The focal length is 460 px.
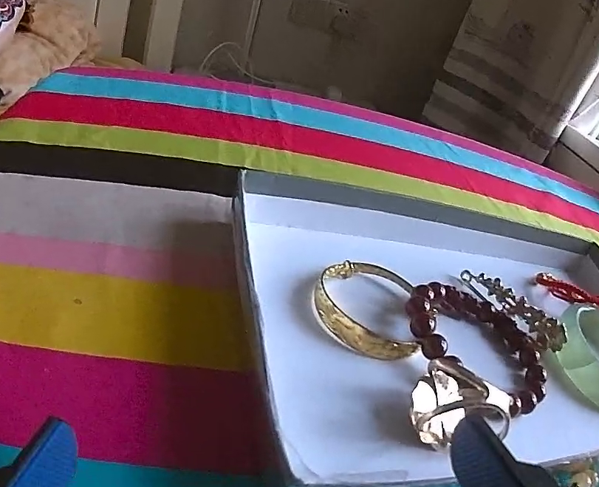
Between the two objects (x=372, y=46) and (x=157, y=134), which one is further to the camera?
(x=372, y=46)

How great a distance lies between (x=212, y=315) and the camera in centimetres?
19.4

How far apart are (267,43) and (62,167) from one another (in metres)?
0.94

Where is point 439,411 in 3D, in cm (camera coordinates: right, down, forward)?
(5.3, 6.1, 15.7)

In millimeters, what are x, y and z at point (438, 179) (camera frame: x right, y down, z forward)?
(129, -61, 412)

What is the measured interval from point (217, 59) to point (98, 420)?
1.05 metres

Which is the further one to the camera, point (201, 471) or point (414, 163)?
point (414, 163)

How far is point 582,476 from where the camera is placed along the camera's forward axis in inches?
5.94

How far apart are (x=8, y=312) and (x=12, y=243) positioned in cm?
4.8

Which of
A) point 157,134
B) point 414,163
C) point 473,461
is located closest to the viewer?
point 473,461

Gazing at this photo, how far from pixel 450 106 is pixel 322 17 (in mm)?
398

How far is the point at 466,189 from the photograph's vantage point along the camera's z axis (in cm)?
41.7

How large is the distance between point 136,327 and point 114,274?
3.5 cm

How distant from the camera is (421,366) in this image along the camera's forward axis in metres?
0.20

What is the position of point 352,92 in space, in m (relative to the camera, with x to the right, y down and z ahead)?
(0.149, -0.416, 1.203)

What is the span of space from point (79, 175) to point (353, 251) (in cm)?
17.3

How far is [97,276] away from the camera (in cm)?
19.4

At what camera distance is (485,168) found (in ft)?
1.63

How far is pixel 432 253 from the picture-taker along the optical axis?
283 millimetres

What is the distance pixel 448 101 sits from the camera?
0.96 metres

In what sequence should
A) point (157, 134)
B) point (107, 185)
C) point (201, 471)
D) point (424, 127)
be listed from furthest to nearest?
point (424, 127)
point (157, 134)
point (107, 185)
point (201, 471)

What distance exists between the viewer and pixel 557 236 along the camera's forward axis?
31.5 cm

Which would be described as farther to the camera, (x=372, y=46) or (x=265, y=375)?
(x=372, y=46)
